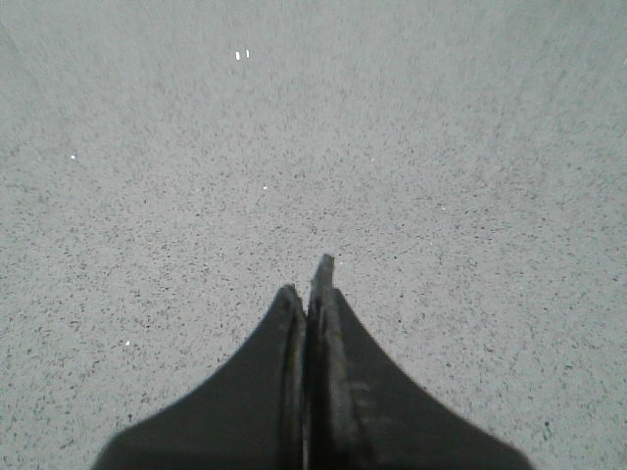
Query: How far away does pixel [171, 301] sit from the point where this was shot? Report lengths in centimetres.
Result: 34.2 cm
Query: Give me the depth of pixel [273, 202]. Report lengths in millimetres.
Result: 402 mm
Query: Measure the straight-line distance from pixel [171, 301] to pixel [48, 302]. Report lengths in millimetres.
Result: 88 mm
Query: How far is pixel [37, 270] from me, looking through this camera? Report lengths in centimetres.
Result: 36.4 cm
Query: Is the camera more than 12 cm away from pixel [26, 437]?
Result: yes
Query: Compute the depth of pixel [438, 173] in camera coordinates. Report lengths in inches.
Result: 16.4 in
